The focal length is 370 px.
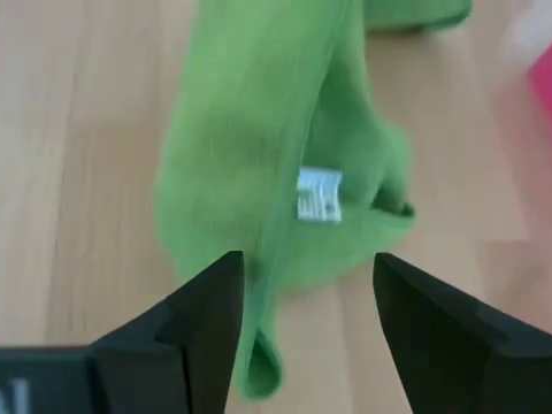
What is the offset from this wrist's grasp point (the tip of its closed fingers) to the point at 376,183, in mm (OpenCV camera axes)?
(40, -31, 85)

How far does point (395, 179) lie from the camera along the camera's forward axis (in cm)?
22.3

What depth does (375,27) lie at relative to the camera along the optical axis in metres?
0.270

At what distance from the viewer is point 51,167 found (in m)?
0.192

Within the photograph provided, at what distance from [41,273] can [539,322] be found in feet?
0.908

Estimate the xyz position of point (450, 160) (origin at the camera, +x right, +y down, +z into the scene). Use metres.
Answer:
(0.117, -0.031, 0.248)

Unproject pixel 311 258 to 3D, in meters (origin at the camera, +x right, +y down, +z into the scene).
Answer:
(0.018, 0.026, 0.189)

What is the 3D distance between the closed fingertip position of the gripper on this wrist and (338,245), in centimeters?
8.7

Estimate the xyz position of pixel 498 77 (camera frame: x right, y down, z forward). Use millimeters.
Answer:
(174, -101, 286)

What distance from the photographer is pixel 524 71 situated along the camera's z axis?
0.294 meters

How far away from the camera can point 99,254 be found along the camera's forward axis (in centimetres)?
18.3

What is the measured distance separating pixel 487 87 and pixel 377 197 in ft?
0.490

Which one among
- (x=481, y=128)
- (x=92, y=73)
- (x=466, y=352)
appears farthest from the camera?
(x=481, y=128)

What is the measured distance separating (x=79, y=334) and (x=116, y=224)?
5.3 cm

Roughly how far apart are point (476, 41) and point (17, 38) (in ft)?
1.051

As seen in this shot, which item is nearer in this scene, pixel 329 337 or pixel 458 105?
pixel 329 337

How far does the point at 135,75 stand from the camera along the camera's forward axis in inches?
8.66

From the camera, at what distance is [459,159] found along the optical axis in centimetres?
25.0

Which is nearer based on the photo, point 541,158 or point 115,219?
point 115,219

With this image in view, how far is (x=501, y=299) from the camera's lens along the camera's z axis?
0.726ft

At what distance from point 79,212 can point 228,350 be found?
0.140 meters

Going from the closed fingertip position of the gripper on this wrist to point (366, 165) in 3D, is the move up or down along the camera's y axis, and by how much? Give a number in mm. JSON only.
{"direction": "up", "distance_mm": 40}

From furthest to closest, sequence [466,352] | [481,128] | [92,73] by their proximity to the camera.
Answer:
[481,128]
[92,73]
[466,352]

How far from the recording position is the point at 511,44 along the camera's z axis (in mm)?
301

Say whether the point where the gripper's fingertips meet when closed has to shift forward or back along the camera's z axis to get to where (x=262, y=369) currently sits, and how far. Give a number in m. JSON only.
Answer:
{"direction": "forward", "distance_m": 0.046}

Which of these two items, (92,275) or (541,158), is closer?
(92,275)

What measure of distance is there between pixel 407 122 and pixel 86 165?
0.655 feet
